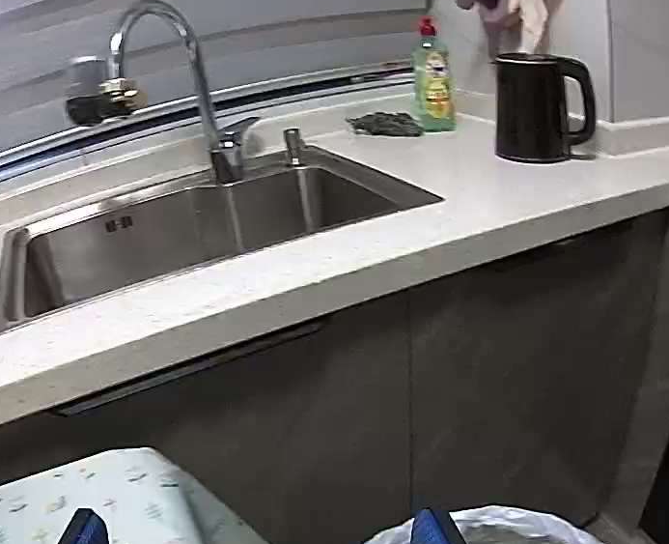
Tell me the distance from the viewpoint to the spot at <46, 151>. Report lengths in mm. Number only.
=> 986
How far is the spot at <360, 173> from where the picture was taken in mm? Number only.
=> 929
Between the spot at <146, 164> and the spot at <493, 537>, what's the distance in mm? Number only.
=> 881
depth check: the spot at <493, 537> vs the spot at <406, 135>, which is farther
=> spot at <406, 135>
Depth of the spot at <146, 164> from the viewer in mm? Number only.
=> 1030
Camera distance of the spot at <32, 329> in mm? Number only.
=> 568
